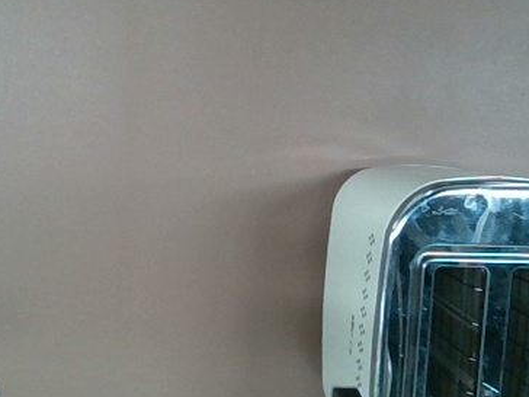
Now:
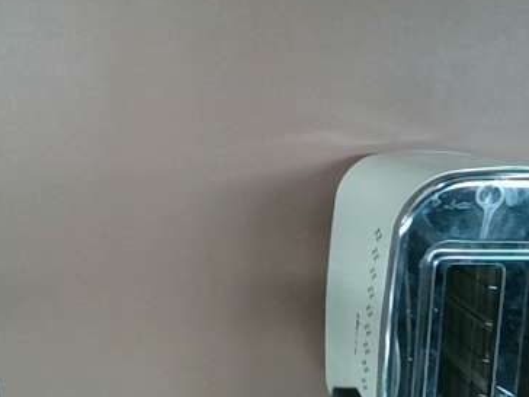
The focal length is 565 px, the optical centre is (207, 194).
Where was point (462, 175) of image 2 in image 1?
[450, 183]
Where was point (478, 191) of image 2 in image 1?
[464, 198]
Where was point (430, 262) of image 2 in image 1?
[420, 264]
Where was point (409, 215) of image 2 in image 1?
[399, 221]
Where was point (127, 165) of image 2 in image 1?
[135, 175]
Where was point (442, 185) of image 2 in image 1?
[430, 192]
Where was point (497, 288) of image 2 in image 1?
[482, 290]
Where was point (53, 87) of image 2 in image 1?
[67, 101]
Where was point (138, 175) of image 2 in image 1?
[146, 184]
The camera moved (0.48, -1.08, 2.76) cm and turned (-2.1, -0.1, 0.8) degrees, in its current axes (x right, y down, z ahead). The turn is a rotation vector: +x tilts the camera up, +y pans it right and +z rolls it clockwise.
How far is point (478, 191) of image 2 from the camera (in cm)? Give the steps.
In image 1: (464, 198)
Lens distortion: small
Corrected for the turn = (464, 198) rotated by (2.1, 0.1, -0.8) degrees = (465, 174)
Disparity in y = 174 − 191 = -17 px
Pixels from centre = 174 − 194 = -20 px
Depth = (focal length × move down − pixels from centre × move ahead) / disparity = (565 × (-1.08) − (-20) × 2.76) / (-17) = (-610.2 − (-55.2)) / (-17) = -555 / (-17) = 32.6 cm
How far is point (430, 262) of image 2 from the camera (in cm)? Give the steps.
In image 1: (420, 264)
Lens distortion: small
Corrected for the turn = (420, 264) rotated by (2.1, 0.1, -0.8) degrees = (421, 240)
Disparity in y = 240 − 262 = -22 px
Pixels from centre = 240 − 194 = 46 px
Depth = (focal length × move down − pixels from centre × move ahead) / disparity = (565 × (-1.08) − 46 × 2.76) / (-22) = (-610.2 − 126.96) / (-22) = -737.16 / (-22) = 33.5 cm
